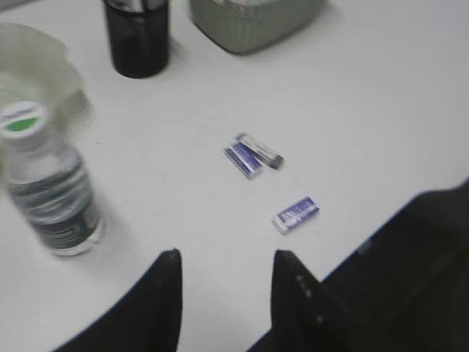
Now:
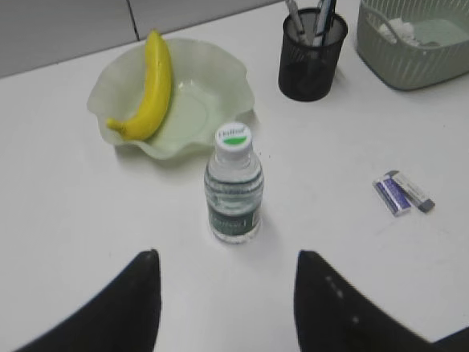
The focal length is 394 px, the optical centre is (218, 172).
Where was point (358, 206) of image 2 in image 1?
[213, 177]
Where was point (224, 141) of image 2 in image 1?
[7, 127]
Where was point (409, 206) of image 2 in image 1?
[260, 166]
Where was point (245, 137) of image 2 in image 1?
[36, 118]
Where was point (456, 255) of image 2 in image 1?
[312, 204]
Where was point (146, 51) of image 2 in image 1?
out of view
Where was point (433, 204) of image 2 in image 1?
[282, 159]
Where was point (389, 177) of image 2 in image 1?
[238, 141]
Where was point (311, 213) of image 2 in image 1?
[166, 196]
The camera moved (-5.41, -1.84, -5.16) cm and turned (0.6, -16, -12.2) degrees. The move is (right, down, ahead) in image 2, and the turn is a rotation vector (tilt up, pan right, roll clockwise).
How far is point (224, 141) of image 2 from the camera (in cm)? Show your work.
Match in image 1: (7, 127)
Lens distortion: small
Corrected for the turn = (7, 127) rotated by (-0.6, 16, 12.2) degrees = (144, 107)
Parallax in x = 144 − 224 = -80 px
Pixels from centre = 144 − 218 = -74 px
Depth = (focal length × move right − pixels from centre × move ahead) ÷ parallax = (394 × (-5.41) − (-74) × (-5.16)) ÷ (-80) = (-2131.54 − 381.84) ÷ (-80) = -2513.38 ÷ (-80) = 31.4 cm
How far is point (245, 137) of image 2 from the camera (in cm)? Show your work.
Match in image 1: (36, 118)
Lens distortion: small
Corrected for the turn = (36, 118) rotated by (-0.6, 16, 12.2) degrees = (170, 103)
Parallax in x = 170 − 245 = -75 px
Pixels from centre = 170 − 218 = -48 px
Depth = (focal length × move right − pixels from centre × move ahead) ÷ parallax = (394 × (-5.41) − (-48) × (-5.16)) ÷ (-75) = (-2131.54 − 247.68) ÷ (-75) = -2379.22 ÷ (-75) = 31.7 cm
